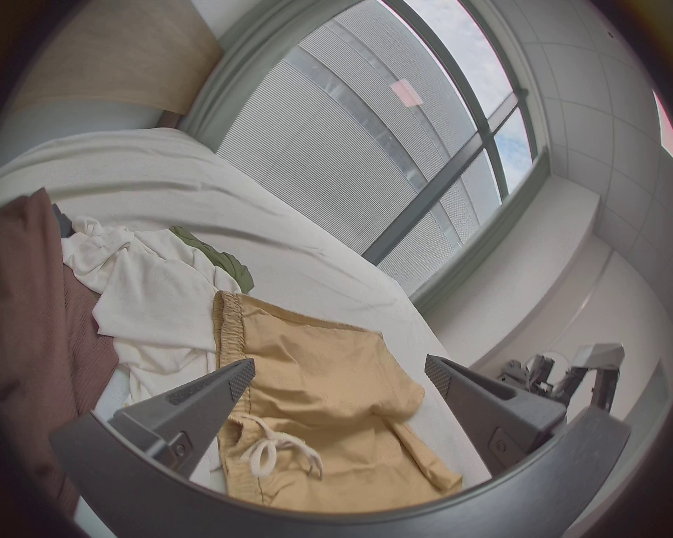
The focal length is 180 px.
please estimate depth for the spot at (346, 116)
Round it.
The spot at (346, 116) lies at roughly 92 centimeters from the camera.
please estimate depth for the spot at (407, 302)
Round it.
The spot at (407, 302) lies at roughly 126 centimeters from the camera.
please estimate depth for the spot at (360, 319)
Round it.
The spot at (360, 319) lies at roughly 53 centimeters from the camera.
